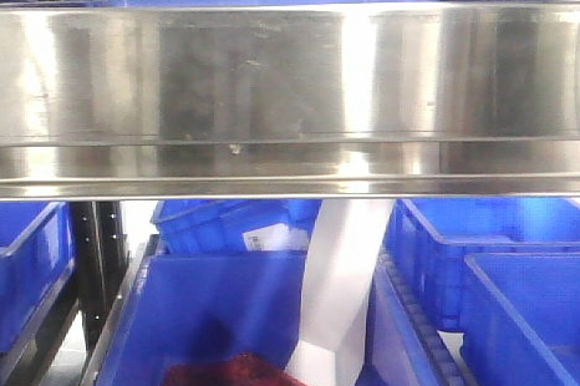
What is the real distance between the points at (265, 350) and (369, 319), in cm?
17.8
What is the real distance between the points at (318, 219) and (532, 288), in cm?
34.8
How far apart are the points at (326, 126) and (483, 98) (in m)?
0.08
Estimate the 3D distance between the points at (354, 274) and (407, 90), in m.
0.61
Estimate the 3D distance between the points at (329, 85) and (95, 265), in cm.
106.7
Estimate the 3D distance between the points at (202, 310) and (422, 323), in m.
0.40
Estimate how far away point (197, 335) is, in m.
0.96
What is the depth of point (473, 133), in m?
0.32
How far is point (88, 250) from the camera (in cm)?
127.7
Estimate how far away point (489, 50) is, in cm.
30.4
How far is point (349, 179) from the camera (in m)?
0.35
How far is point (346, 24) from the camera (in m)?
0.30
